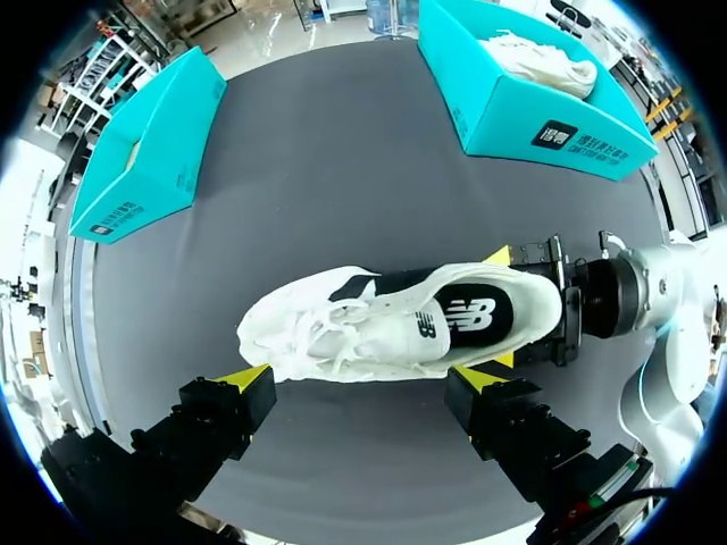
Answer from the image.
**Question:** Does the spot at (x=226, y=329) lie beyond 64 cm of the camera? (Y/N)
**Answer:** N

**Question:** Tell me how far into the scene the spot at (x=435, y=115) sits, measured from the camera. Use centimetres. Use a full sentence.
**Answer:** The spot at (x=435, y=115) has a depth from the camera of 26.6 cm.

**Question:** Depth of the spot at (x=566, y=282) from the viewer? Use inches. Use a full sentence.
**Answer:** In this image, the depth of the spot at (x=566, y=282) is roughly 7.2 in.

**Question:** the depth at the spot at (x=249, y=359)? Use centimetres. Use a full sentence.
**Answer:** The range from the camera to the spot at (x=249, y=359) is 21.3 cm.

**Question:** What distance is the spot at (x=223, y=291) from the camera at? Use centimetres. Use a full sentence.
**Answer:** Looking through the camera, the spot at (x=223, y=291) is about 27.5 cm away.

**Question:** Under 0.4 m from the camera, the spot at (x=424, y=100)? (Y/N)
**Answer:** Y

